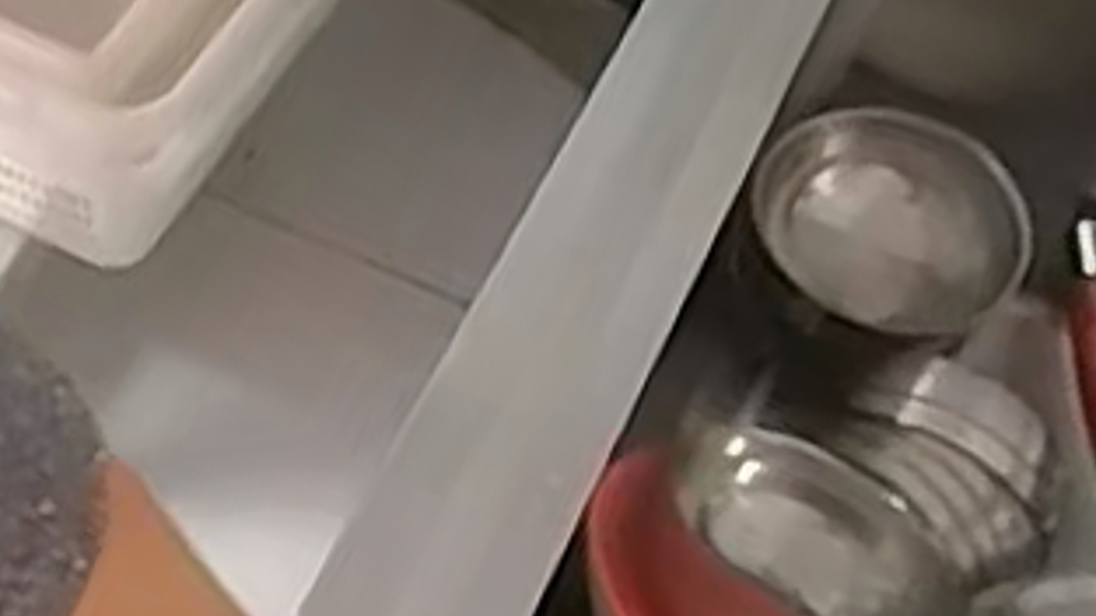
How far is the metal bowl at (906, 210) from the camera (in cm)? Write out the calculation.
Edge pixels: (748, 225), (1032, 225)
True size ≈ 13.0 cm
Size in the image = 1032 − 748 = 284 px
Focal length ≈ 2020 px
Depth = focal length × true size / size in the image = 2020 × 13.0 / 284 = 92.5 cm
